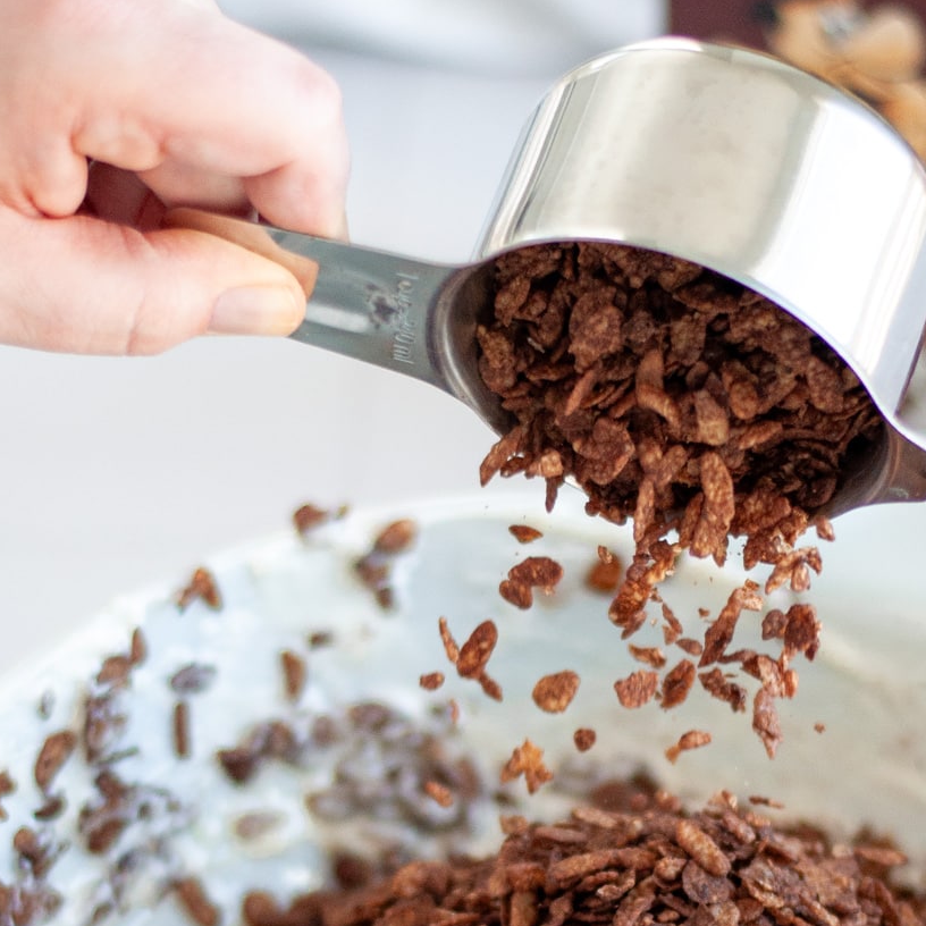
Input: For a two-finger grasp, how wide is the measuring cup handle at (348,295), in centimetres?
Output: 1.9cm or so.
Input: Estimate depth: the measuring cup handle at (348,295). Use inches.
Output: Close to 18.0in.
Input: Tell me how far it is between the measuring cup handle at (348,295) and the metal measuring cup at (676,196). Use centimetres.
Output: Looks like 6.7cm.
